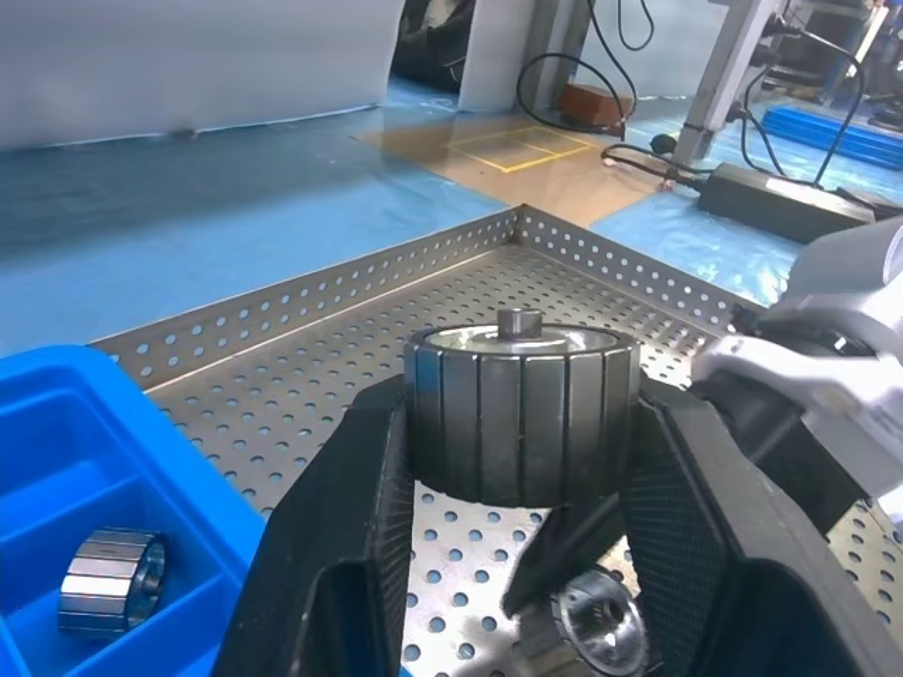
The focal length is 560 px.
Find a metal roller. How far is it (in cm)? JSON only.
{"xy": [519, 409], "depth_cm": 7.6}
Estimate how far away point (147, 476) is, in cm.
20.3
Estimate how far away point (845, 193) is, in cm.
74.3
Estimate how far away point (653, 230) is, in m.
0.652
